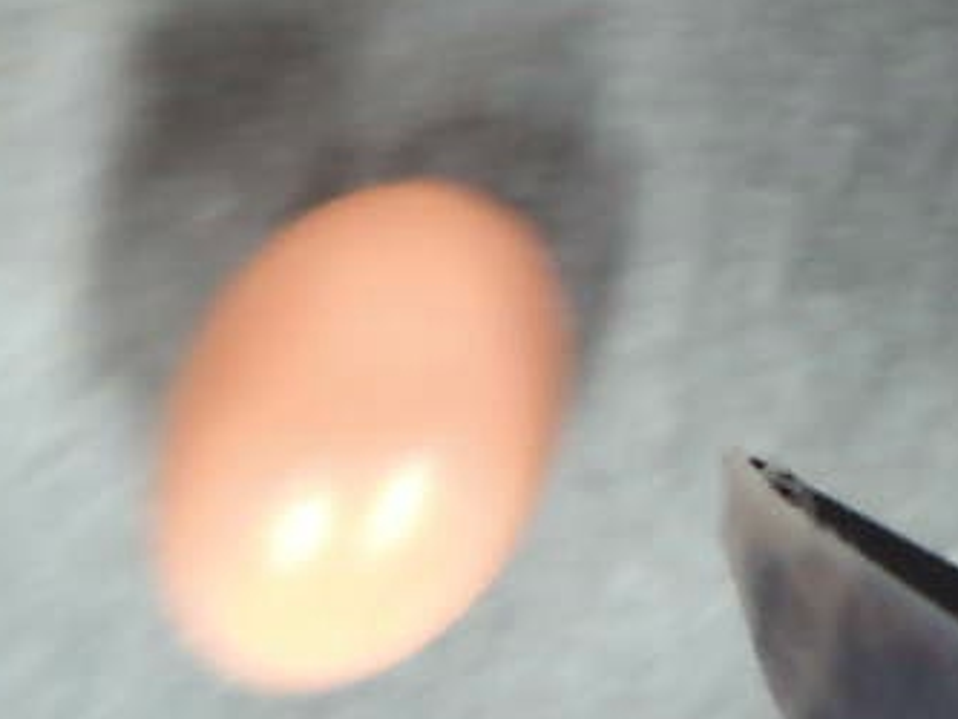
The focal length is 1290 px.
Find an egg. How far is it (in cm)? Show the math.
Location: (361, 427)
Opposite edges: (275, 690), (437, 183)
Span in the image = √((437 - 275)² + (690 - 183)²) = 532 px
True span ≈ 6.0 cm
Distance = focal length × true span / span in the image = 1290 × 6.0 / 532 = 14.5 cm
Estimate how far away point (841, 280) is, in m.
0.162
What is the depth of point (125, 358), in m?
0.176
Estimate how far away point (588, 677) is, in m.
0.170
